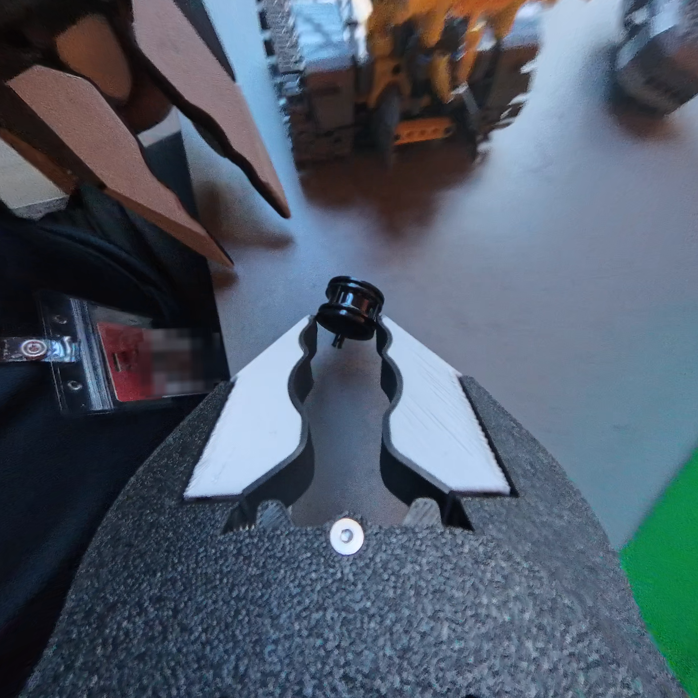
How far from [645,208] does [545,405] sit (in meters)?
0.17

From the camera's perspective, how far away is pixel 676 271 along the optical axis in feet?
0.65

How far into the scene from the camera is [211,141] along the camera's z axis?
180mm

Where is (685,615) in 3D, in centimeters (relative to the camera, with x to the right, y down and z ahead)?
(13.3, 10.5, 11.6)

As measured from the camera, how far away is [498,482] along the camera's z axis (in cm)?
6.5

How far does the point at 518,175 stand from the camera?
211mm

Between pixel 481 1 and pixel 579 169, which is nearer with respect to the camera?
pixel 481 1

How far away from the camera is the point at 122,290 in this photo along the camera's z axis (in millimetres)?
209

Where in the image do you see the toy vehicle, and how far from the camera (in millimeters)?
(423,87), 155 millimeters

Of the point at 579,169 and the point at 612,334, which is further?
the point at 579,169

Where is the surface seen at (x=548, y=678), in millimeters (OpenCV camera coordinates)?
(26, 42, 38)

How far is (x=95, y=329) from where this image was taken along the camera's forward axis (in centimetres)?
17.4

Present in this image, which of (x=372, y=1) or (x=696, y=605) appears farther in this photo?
(x=372, y=1)

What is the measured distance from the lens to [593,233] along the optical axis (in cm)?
20.2

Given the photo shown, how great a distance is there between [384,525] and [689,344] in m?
0.22

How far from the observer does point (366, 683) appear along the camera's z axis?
0.04 meters

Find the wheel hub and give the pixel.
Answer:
[349, 308]

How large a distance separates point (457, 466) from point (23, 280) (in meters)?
0.24
